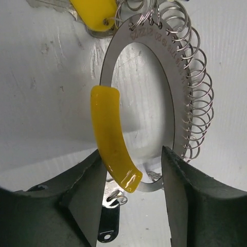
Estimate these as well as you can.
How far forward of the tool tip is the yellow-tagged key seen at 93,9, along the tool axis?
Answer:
about 3.8 cm
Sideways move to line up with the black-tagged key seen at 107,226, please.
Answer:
left 2.6 cm
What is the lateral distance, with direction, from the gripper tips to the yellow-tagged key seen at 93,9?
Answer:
left 2.4 cm
